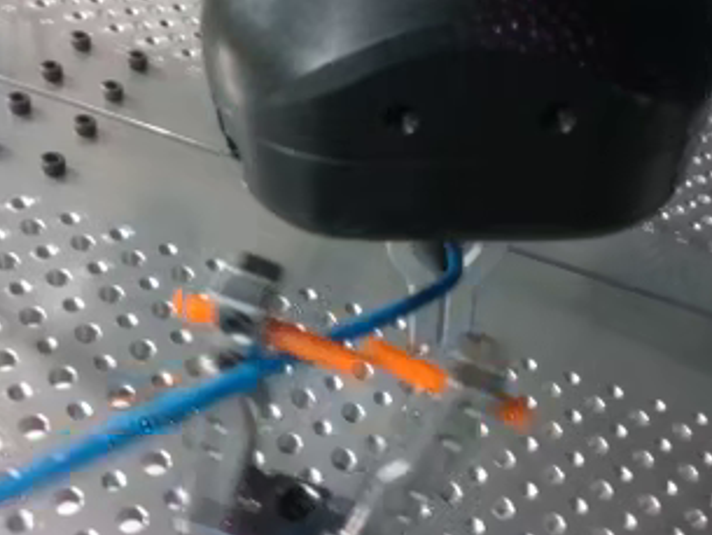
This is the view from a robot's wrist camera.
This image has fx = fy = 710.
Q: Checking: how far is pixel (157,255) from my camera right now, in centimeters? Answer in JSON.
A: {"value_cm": 29.5}
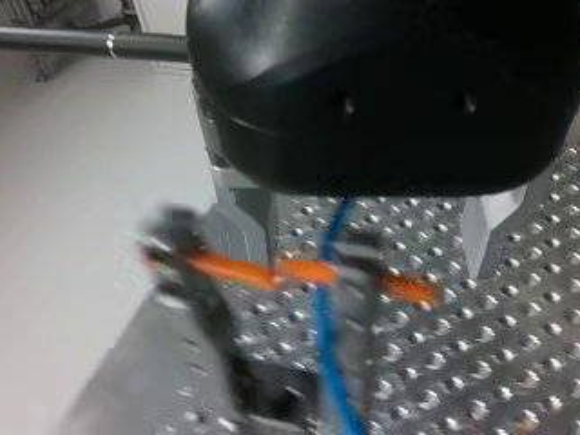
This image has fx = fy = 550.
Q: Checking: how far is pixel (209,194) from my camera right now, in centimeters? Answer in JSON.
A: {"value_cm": 153.3}
